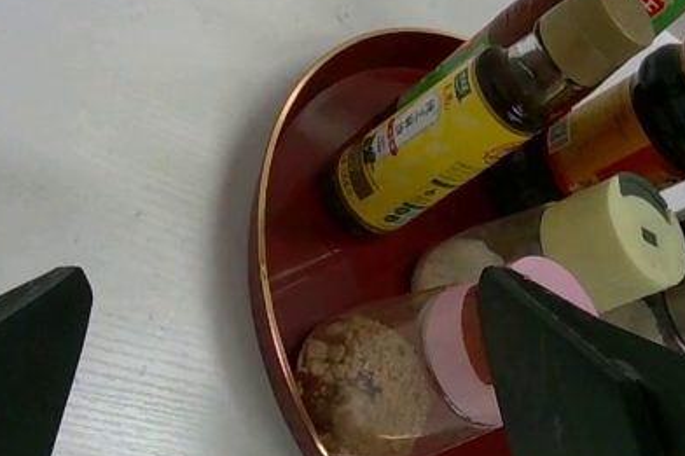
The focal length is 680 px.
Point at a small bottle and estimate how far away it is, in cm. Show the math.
Location: (441, 140)
Endpoints: (332, 214), (639, 0)
Size in the image = √((639 − 332)² + (214 − 0)²) = 374 px
True size ≈ 14.9 cm
Distance from the camera = focal length × true size / size in the image = 680 × 14.9 / 374 = 27.1 cm
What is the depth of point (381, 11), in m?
0.410
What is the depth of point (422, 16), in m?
0.430
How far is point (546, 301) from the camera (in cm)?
11.7
